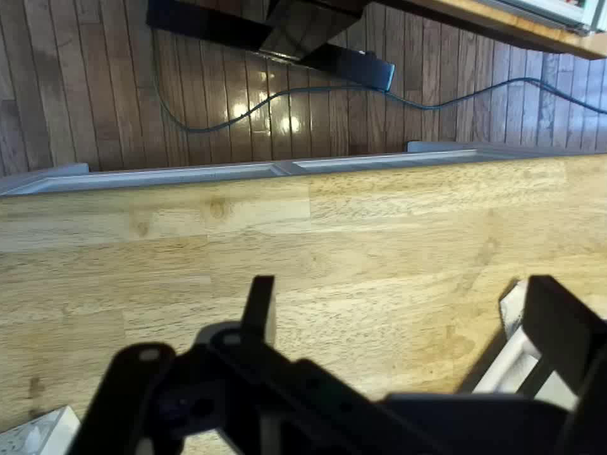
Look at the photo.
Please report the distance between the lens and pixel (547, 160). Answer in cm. 48.7 cm
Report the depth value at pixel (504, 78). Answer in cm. 143.4 cm
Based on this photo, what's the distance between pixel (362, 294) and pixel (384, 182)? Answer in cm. 11.6 cm
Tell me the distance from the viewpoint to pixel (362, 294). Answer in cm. 47.3 cm
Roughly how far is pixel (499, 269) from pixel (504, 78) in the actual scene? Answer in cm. 114.0 cm
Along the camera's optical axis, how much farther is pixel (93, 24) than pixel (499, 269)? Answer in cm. 64.0 cm
